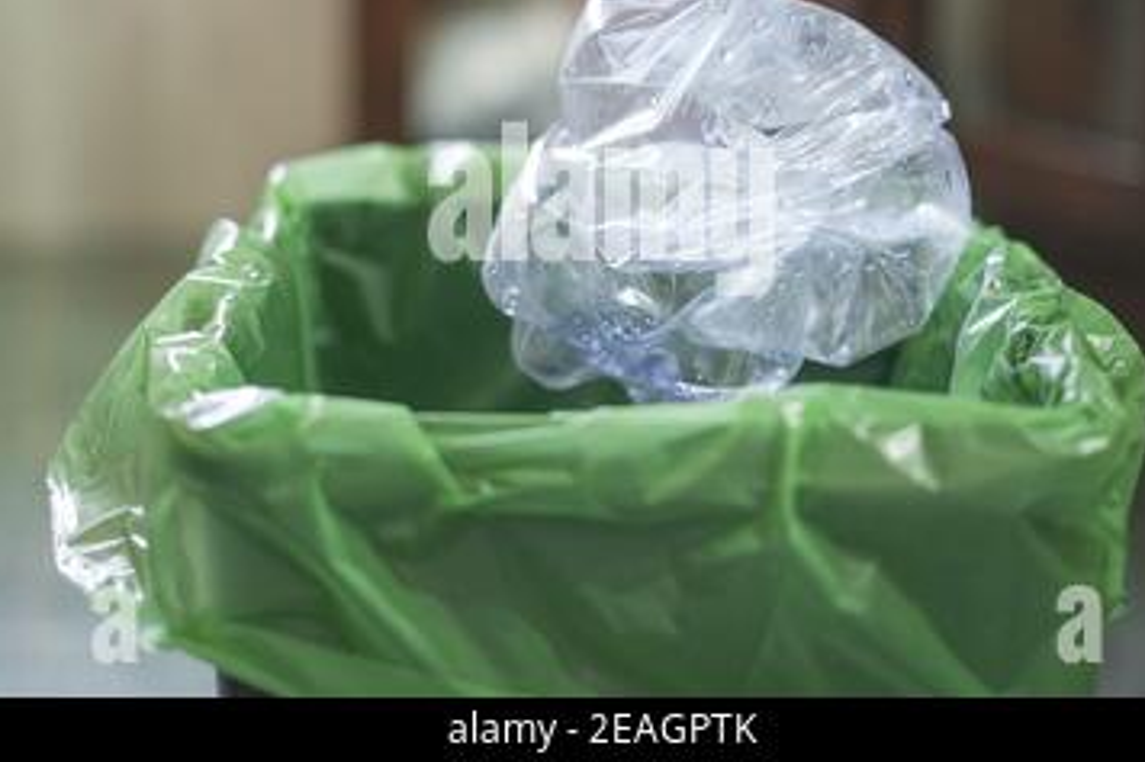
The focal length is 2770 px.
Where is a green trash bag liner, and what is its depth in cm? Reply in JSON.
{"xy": [590, 512], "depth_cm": 68.1}
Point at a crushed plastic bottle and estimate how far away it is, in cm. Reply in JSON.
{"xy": [728, 184], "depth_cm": 84.2}
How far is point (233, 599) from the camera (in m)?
0.696
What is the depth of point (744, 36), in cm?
85.1
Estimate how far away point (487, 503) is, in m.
0.682
